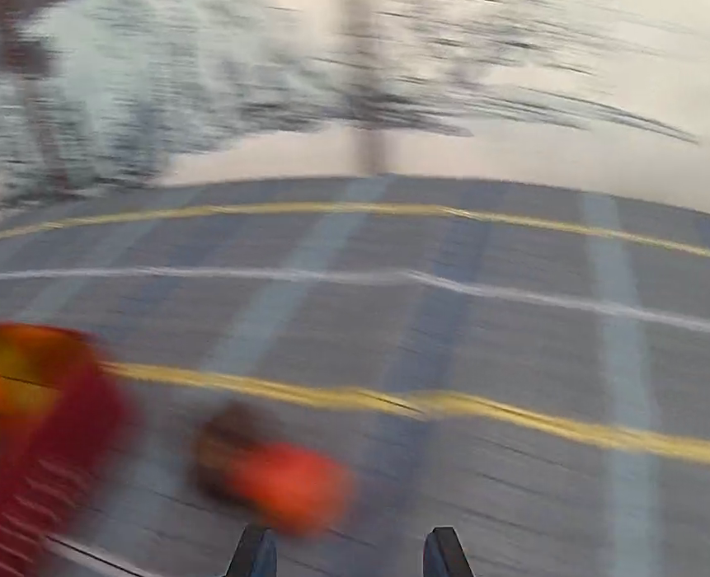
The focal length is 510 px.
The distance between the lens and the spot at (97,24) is 557 millimetres.
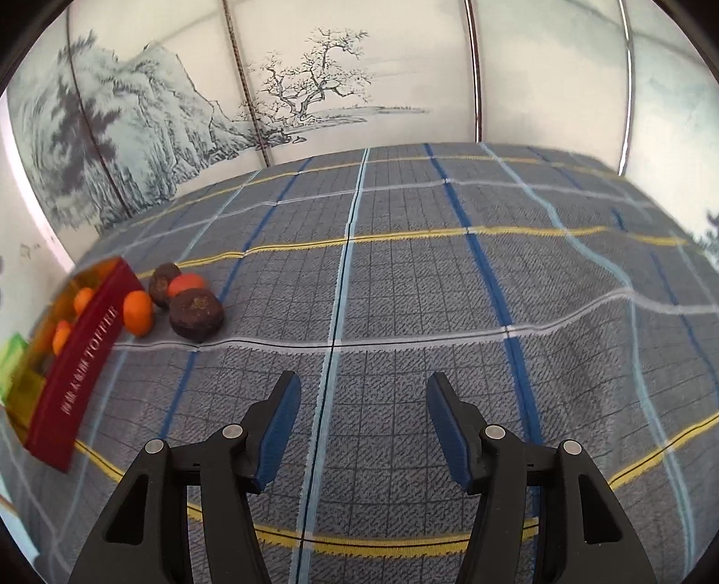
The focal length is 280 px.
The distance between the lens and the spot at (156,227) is 402 millimetres.
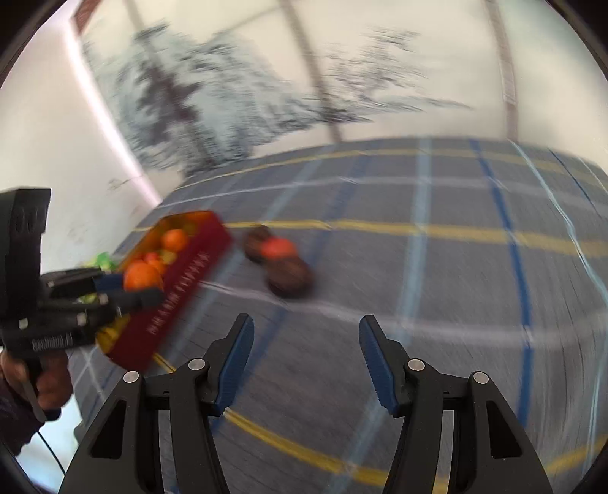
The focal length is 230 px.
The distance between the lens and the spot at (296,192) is 360 millimetres.
